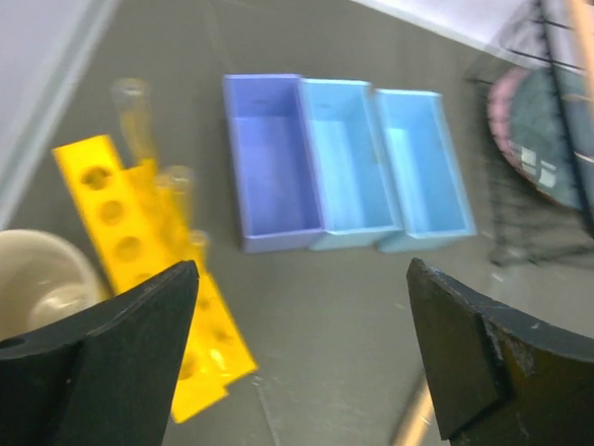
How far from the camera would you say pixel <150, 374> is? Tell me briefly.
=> 10.7 cm.
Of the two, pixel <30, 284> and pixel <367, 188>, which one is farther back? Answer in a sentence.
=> My answer is pixel <367, 188>.
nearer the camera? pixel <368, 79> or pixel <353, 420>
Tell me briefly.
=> Pixel <353, 420>, by the look of it.
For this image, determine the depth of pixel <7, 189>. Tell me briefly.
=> Depth: 41.8 cm.
